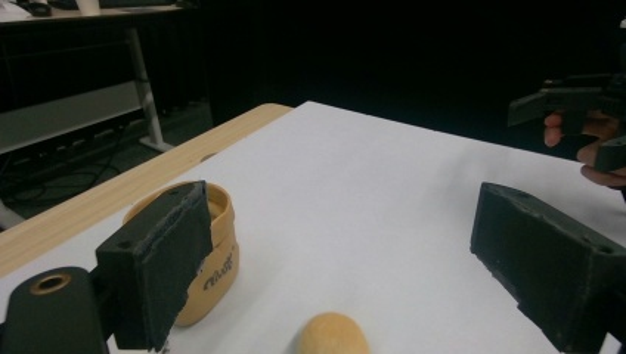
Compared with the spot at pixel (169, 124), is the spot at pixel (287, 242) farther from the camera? no
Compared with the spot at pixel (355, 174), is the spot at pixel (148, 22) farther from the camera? yes
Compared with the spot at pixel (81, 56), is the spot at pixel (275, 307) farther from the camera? no
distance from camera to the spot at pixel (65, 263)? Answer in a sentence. It's about 28.5 centimetres away.
